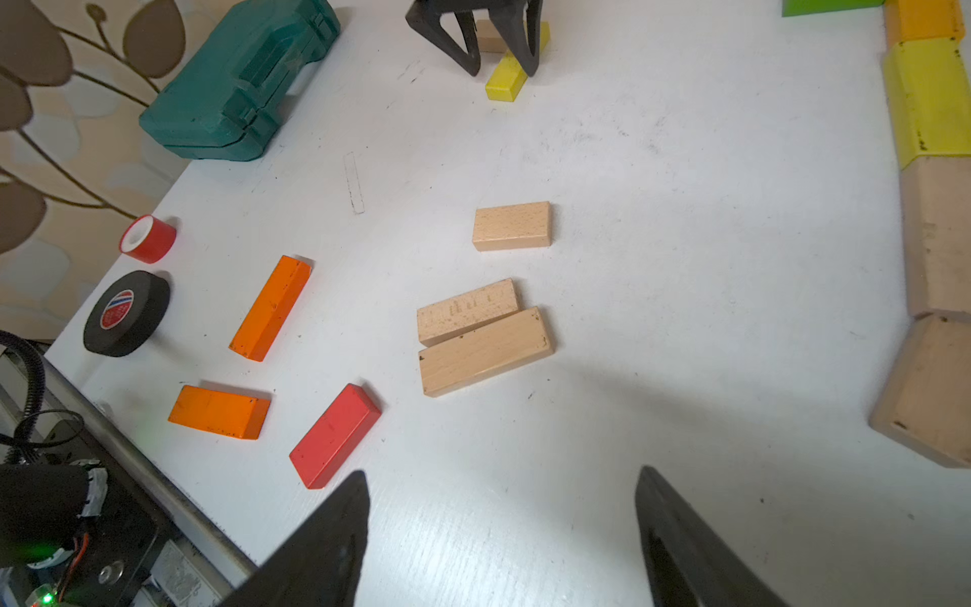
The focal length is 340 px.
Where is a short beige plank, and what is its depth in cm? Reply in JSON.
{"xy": [517, 226], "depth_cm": 26.2}
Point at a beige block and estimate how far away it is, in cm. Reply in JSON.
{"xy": [510, 342], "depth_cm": 22.6}
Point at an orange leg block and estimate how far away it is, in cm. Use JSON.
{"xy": [261, 325], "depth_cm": 30.3}
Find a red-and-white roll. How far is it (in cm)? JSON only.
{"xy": [149, 234], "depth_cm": 40.7}
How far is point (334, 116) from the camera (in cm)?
43.0
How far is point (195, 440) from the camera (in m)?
0.288
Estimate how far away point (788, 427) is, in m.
0.177
